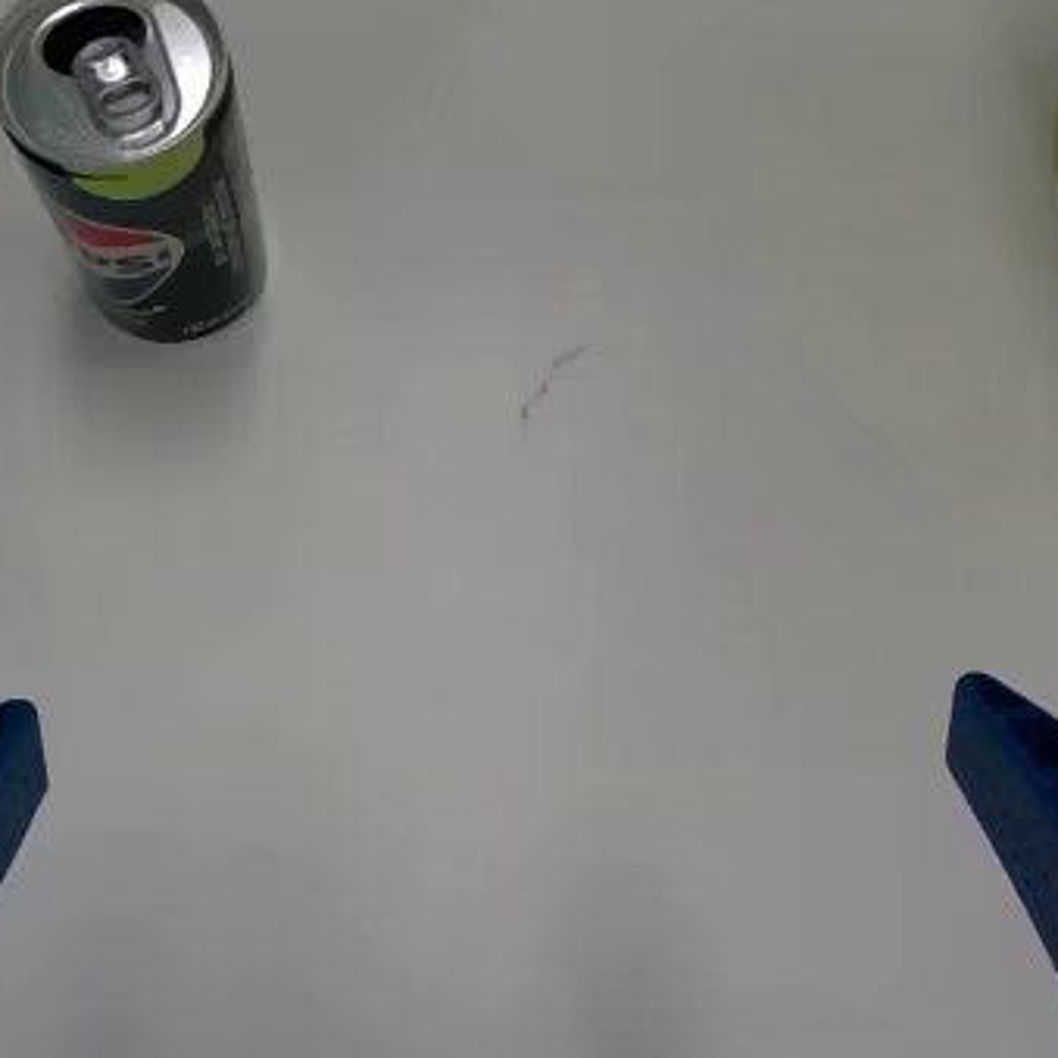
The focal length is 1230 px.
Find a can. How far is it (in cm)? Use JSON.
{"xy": [129, 123], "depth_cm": 25.9}
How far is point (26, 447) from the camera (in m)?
0.330
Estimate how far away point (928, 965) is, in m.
0.311
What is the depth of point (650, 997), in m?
0.303
